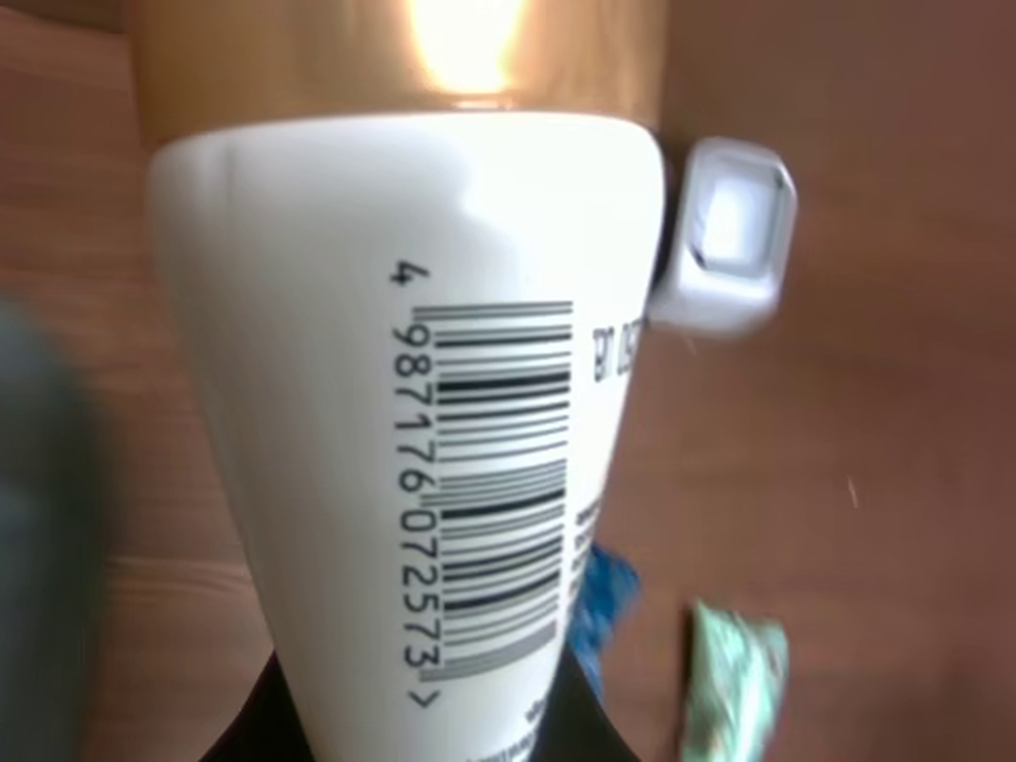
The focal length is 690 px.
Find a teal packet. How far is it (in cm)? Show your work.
Location: (737, 676)
Endpoints: (691, 682), (782, 689)
Apparent size = √((782 − 691)² + (689 − 682)²) = 91 px
Real size ≈ 6.5 cm
Depth = focal length × real size / apparent size = 690 × 6.5 / 91 = 49.3 cm
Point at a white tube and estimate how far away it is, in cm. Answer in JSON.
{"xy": [407, 255], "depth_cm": 5.3}
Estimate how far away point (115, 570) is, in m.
0.434
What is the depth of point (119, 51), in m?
0.516
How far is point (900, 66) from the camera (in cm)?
72.5
